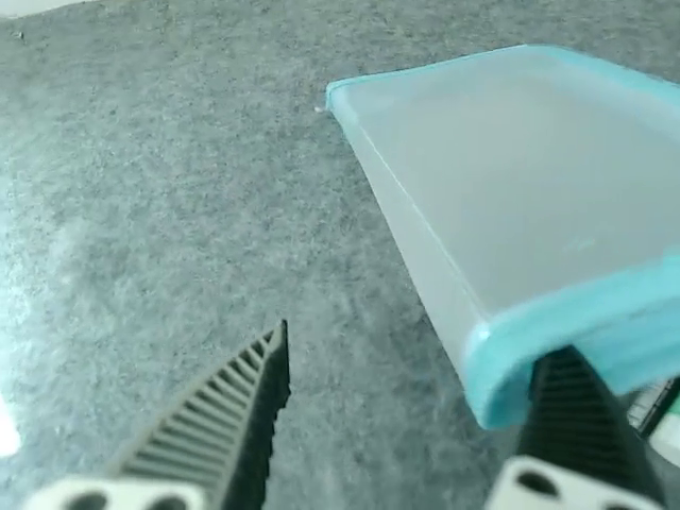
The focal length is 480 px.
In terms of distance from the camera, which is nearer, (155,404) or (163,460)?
(163,460)

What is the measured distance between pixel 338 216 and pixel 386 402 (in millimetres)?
83

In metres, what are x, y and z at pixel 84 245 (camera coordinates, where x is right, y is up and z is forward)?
(-0.111, 0.002, 0.217)

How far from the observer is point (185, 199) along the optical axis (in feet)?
0.738

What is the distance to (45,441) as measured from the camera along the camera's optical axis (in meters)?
0.190

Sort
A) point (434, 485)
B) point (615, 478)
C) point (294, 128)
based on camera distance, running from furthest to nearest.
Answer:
1. point (294, 128)
2. point (434, 485)
3. point (615, 478)

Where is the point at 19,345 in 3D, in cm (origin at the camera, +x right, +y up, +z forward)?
(-13.1, -4.0, 20.4)

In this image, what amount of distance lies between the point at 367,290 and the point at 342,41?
145 millimetres

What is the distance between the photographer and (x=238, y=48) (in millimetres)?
267

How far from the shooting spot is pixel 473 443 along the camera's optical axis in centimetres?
17.7

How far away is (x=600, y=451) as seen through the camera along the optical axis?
0.077m

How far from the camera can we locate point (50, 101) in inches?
10.20

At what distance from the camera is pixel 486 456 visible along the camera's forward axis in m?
0.175

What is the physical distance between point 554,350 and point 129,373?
0.159 m

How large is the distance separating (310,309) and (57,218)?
12.9 cm

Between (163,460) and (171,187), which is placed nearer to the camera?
(163,460)

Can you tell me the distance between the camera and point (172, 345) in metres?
0.196

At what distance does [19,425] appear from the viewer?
0.193 meters

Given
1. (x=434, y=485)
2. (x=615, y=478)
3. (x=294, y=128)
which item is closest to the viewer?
(x=615, y=478)

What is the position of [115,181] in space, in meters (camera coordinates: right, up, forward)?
(-0.103, 0.033, 0.232)

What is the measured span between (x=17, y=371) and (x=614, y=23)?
318mm

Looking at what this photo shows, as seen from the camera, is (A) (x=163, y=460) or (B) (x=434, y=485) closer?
(A) (x=163, y=460)

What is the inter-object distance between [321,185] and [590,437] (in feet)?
0.547
